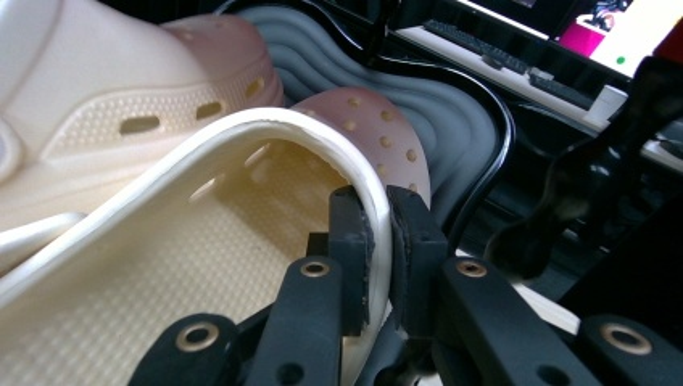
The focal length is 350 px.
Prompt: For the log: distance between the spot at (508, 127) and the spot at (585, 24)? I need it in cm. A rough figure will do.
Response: 148

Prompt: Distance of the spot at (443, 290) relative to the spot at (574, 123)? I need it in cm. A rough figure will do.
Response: 112

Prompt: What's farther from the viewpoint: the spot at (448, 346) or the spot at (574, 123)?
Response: spot at (574, 123)

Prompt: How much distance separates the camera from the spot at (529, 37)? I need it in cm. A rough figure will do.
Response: 145

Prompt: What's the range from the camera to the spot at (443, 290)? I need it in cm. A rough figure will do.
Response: 7

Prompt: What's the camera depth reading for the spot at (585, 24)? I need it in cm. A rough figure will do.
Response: 135

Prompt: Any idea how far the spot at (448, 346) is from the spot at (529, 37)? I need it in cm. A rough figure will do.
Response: 171

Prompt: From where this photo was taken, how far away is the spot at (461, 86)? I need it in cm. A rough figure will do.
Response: 30

